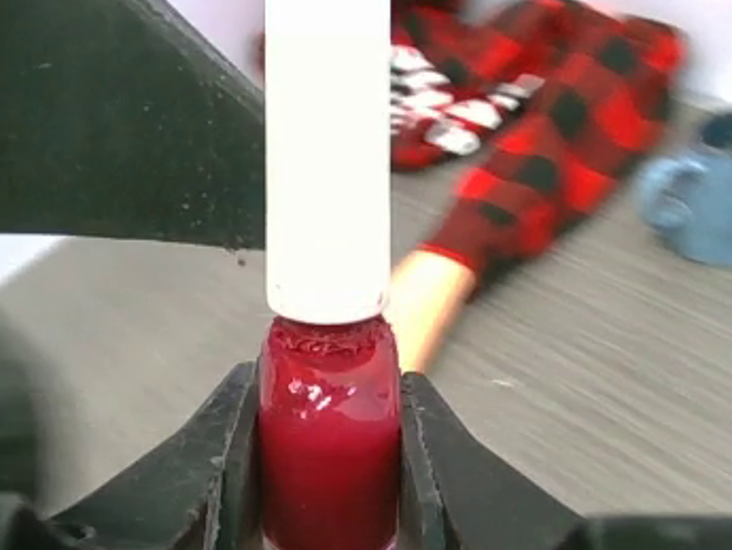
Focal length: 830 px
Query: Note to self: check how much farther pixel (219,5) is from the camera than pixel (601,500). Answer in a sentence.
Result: Pixel (219,5) sits 384 millimetres further back.
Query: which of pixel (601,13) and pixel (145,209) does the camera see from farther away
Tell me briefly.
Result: pixel (601,13)
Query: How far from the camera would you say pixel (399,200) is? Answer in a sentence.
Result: I'd estimate 707 millimetres.
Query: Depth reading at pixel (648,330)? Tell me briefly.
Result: Depth: 558 millimetres.
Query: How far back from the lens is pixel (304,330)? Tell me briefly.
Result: 105 millimetres from the camera.
